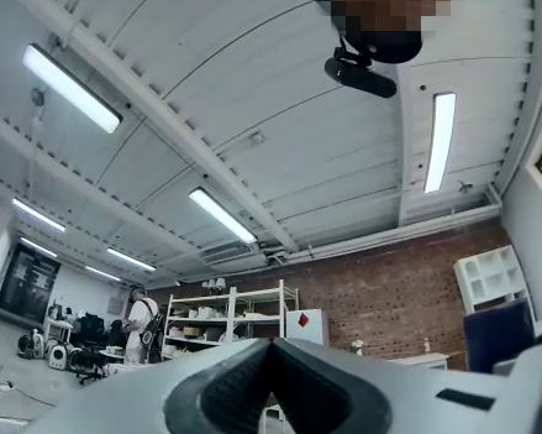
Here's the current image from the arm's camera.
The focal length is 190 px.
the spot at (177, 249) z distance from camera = 3.6 meters.
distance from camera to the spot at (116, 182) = 2.3 meters.
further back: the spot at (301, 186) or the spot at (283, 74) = The spot at (301, 186).
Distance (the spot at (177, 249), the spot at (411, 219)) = 4.5 meters.
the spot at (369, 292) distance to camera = 2.7 meters.
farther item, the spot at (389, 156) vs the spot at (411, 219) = The spot at (411, 219).
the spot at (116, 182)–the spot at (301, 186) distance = 2.7 meters.
